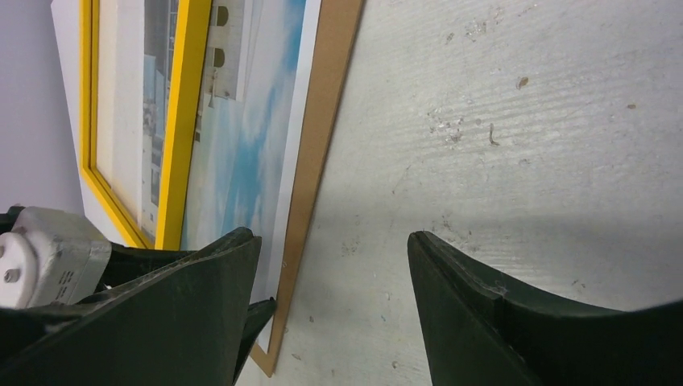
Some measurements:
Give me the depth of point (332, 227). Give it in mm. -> ~252 mm
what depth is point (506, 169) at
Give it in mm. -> ~171 mm
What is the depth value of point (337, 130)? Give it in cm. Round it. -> ~24 cm
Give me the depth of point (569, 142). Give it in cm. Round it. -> ~15 cm
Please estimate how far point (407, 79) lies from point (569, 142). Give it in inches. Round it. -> ~4 in
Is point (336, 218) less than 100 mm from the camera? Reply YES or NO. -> NO
